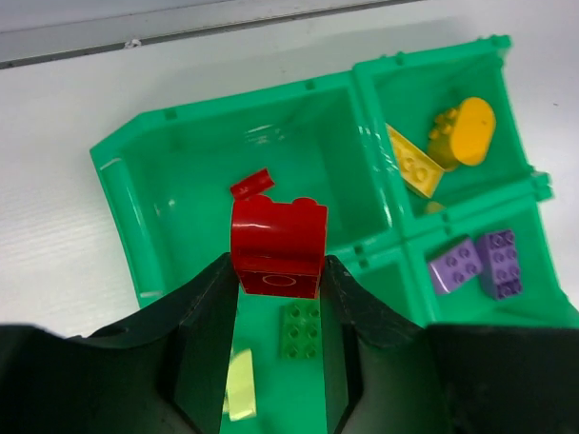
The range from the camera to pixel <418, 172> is 32.9 cm.
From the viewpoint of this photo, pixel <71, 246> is 26.9 cm away.
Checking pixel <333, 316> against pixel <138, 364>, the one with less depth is pixel <138, 364>.
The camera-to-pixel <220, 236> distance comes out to 29.5 cm.
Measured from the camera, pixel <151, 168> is 28.2 cm away.
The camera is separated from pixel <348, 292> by 10.1 cm.
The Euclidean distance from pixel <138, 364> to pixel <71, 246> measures 25.1 cm.
